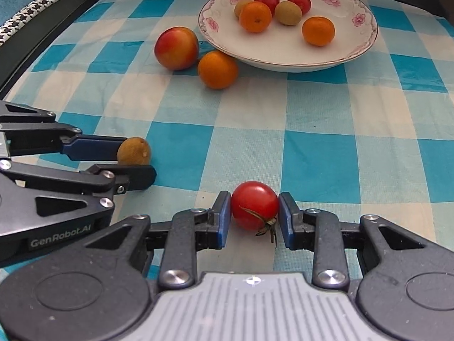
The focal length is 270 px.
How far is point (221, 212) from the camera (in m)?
0.11
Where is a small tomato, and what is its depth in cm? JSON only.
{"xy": [253, 208], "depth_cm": 13.2}
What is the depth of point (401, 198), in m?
0.16
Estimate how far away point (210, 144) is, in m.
0.20
